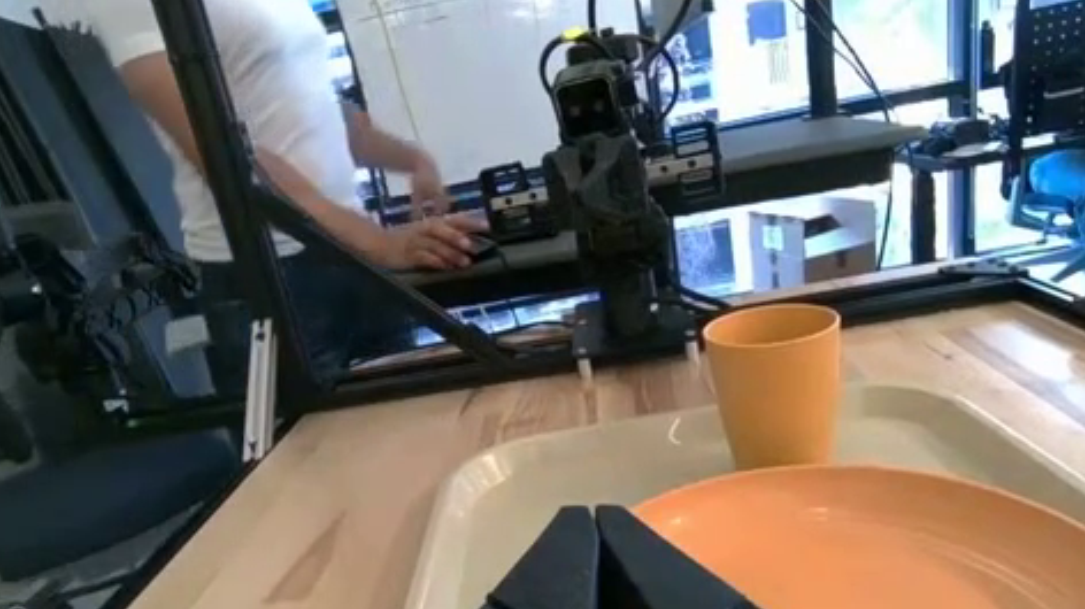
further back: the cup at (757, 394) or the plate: cup
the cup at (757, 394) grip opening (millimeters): 73
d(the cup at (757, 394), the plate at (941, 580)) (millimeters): 140
